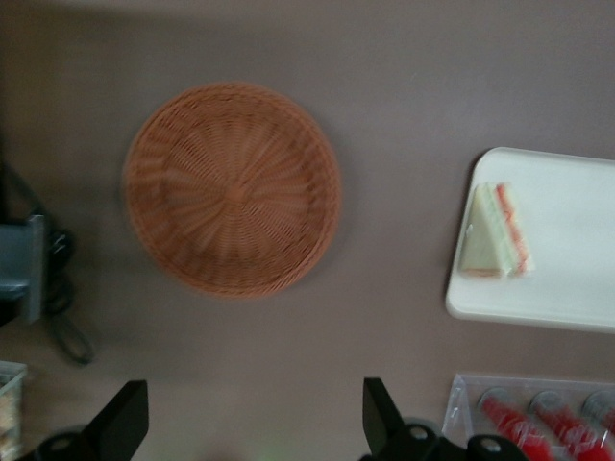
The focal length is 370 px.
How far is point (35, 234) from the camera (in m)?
0.499
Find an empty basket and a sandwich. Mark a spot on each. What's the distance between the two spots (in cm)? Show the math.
Empty basket: at (231, 187), depth ≈ 54.5 cm
Sandwich: at (494, 235), depth ≈ 55.3 cm
Offset in the image plane ≈ 39.6 cm
Depth offset = 55.3 − 54.5 = 0.8 cm
Total distance = √(offset in the image plane² + depth offset²) = √(39.6² + 0.8²) = 39.6 cm
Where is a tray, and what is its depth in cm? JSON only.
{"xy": [566, 279], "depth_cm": 60.0}
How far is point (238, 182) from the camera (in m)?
0.543
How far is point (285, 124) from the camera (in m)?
0.501
